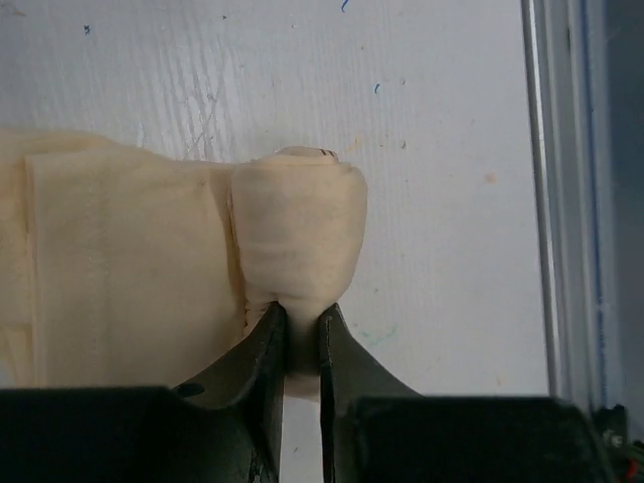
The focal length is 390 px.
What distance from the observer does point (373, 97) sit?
0.621 feet

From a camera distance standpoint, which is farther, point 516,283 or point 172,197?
point 516,283

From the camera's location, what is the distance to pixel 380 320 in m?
0.198

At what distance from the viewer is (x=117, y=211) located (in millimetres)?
123

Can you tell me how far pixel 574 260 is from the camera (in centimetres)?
29.0

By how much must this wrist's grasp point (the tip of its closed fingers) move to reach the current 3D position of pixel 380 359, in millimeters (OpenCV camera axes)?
(35, 34, 51)

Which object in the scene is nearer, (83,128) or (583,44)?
(83,128)

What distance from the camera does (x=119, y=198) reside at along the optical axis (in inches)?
4.86

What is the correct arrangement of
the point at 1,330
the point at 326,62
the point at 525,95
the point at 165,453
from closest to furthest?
the point at 165,453 < the point at 1,330 < the point at 326,62 < the point at 525,95

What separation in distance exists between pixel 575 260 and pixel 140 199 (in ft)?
0.973

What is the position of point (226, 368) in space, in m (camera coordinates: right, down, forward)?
(-0.022, 0.027, 0.086)

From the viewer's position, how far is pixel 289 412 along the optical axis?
17.1 cm

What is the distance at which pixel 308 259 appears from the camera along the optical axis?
13.0 centimetres

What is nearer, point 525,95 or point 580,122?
point 525,95

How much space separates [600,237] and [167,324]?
325mm

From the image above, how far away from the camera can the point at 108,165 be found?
4.78 inches

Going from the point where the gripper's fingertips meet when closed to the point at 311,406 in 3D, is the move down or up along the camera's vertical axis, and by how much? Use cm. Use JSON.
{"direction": "down", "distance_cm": 4.9}

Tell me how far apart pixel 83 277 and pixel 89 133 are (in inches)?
1.82

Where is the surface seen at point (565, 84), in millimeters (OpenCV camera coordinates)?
(168, -114, 276)

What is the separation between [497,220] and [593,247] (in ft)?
0.381

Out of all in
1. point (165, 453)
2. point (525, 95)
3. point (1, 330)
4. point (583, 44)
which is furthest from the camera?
point (583, 44)

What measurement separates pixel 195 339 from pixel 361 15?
0.161 metres

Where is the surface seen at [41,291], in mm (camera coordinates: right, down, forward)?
(-85, 14, 115)

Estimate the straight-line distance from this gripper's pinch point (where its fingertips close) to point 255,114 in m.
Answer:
0.080

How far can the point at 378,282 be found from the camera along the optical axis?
0.196m

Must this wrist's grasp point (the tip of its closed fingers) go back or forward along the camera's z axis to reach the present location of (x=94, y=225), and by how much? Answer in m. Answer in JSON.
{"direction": "back", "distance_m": 0.028}

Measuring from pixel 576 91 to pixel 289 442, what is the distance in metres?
0.301
